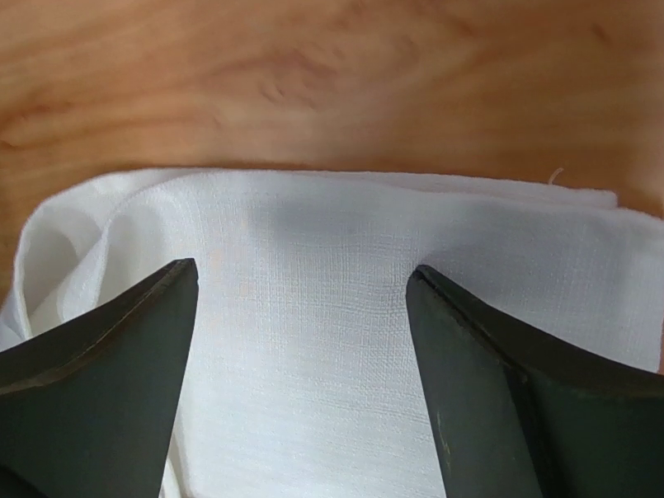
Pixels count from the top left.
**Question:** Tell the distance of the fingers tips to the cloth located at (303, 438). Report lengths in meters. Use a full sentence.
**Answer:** The Euclidean distance from the gripper fingertips to the cloth located at (303, 438) is 0.076 m.

